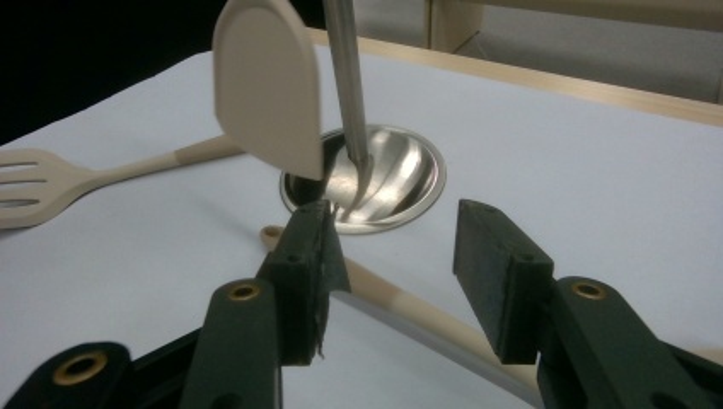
the spot at [287, 389] z distance from camera - 211 millimeters
depth to the spot at [515, 128] - 362 millimeters
distance from camera to the spot at [237, 19] - 215 millimeters
the spot at [577, 224] camera depth - 274 millimeters
the spot at [52, 329] depth estimate - 253 millimeters
the spot at [474, 31] camera distance - 2080 millimeters
the spot at [454, 227] depth (from camera) - 283 millimeters
